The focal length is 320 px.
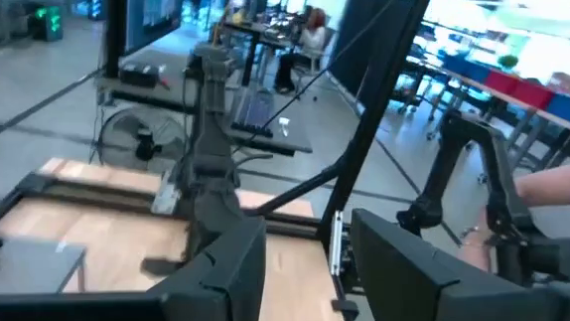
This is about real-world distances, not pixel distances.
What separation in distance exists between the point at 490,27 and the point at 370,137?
482.9 centimetres

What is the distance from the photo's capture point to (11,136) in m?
2.221

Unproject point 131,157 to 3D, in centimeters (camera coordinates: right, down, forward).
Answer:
(-94.5, -1.8, 194.4)

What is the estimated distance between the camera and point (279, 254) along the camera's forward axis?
769 mm

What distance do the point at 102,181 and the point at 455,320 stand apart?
911 millimetres

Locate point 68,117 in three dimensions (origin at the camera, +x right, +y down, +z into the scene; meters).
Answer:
(-1.833, -0.360, 2.642)

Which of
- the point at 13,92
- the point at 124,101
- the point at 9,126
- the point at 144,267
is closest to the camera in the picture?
the point at 144,267

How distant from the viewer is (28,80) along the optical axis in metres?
2.998

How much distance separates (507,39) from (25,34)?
240.13 inches

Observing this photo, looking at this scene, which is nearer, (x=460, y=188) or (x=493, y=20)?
(x=460, y=188)

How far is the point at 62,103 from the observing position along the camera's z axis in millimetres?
2808

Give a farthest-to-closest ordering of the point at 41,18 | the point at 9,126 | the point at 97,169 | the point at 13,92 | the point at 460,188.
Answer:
the point at 41,18, the point at 460,188, the point at 13,92, the point at 9,126, the point at 97,169

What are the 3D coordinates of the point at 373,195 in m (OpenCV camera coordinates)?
(0.806, 0.318, 2.947)

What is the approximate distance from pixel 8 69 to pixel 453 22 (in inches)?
217.25

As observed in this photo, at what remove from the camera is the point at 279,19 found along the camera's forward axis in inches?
142.20

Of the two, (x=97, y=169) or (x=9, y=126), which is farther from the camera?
(x=9, y=126)

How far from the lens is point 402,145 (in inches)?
169.10

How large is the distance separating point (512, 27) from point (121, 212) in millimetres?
5204

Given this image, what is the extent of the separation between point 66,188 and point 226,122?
21.56 inches

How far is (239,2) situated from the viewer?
327.3 centimetres

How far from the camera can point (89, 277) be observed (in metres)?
0.577

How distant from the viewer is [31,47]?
3.776 metres

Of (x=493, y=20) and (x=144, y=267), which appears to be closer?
(x=144, y=267)
